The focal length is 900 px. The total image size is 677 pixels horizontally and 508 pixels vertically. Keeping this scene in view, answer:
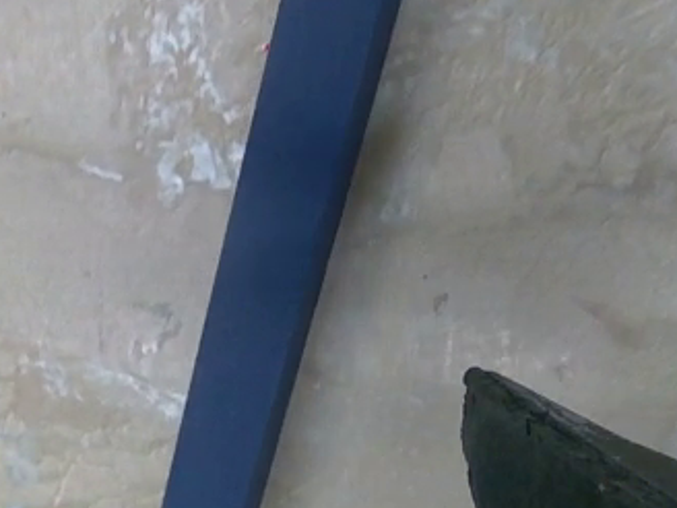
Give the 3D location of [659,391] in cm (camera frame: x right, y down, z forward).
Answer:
(6.8, 2.9, 20.5)

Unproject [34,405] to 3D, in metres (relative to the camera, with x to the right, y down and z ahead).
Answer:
(-0.087, 0.043, 0.247)

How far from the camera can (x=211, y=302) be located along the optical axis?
8.25 inches

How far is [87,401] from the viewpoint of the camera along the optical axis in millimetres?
242

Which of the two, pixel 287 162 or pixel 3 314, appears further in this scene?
pixel 3 314

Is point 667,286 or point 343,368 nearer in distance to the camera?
point 667,286

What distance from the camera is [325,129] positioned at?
0.19m

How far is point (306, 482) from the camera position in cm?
23.2

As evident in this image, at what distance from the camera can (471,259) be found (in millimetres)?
206

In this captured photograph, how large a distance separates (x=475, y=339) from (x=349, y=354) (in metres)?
0.03

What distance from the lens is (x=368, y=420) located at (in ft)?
0.73

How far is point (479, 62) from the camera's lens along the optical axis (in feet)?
0.64

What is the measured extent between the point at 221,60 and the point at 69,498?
0.442 ft

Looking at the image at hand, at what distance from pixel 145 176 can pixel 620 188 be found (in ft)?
0.35

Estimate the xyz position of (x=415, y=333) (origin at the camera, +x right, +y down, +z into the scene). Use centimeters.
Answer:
(1.7, 1.8, 21.4)

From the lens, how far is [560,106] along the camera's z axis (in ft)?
0.63

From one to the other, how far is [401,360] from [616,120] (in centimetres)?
7.1

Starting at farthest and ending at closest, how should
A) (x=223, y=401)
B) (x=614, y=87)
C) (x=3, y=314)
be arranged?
(x=3, y=314) → (x=223, y=401) → (x=614, y=87)

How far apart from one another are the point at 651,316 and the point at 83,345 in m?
0.14

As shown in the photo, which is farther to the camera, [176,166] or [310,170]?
[176,166]

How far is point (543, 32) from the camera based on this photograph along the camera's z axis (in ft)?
0.62

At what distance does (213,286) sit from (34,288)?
53mm

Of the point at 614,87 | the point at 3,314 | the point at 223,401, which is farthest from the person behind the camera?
the point at 3,314
